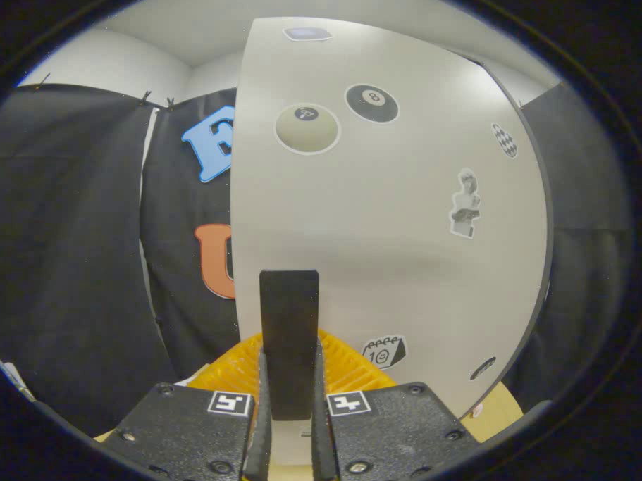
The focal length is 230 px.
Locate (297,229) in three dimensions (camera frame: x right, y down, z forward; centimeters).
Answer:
(-1.6, -0.8, 15.4)

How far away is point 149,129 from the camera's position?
0.847 metres

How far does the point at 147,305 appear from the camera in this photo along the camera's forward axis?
828 mm

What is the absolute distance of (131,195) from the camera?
2.564 feet

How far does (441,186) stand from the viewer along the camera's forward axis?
6.76 inches

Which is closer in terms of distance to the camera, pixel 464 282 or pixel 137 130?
pixel 464 282

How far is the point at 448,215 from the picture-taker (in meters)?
0.173

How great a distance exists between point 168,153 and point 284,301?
1.216m

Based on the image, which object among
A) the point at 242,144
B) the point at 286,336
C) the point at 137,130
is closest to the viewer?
the point at 286,336

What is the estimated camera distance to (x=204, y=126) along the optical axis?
910 millimetres

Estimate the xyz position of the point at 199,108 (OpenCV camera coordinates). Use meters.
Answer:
(-0.607, -0.830, 0.911)

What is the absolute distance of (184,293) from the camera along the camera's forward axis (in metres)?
0.914

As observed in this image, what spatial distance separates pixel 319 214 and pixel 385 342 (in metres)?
0.129

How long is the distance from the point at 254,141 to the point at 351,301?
14.9 centimetres

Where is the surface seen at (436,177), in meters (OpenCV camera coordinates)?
(0.099, -0.060, 0.171)

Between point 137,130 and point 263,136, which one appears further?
point 137,130

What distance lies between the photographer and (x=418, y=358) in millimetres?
174

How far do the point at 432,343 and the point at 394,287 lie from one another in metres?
0.083

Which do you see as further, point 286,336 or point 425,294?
point 425,294

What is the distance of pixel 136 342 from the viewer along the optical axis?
2.359ft

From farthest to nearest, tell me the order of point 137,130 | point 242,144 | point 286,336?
point 137,130, point 242,144, point 286,336

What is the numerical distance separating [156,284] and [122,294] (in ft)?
0.674

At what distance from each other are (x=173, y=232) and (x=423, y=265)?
105.5cm
